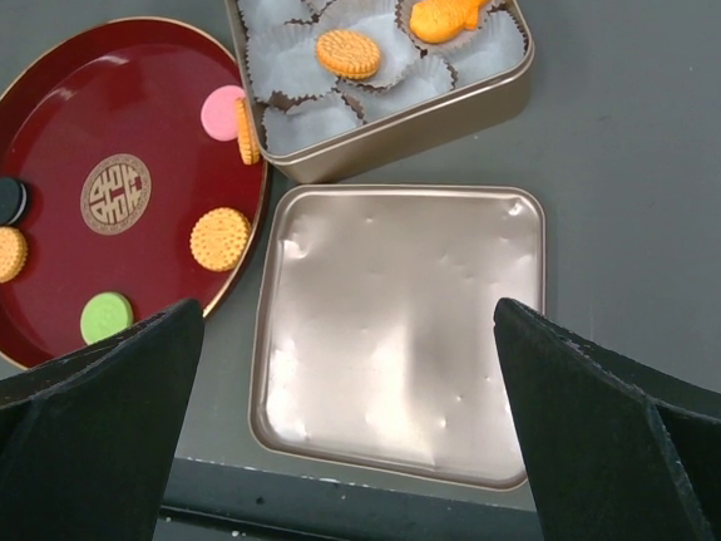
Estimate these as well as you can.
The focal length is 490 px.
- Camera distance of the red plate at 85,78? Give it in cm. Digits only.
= 45.1
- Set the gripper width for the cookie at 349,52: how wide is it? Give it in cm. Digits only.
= 4.7
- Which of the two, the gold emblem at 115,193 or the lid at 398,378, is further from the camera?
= gold emblem
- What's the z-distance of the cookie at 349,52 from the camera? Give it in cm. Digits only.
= 35.8
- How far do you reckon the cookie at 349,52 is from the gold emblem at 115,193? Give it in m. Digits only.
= 0.228
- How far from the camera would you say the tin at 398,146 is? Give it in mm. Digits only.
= 334
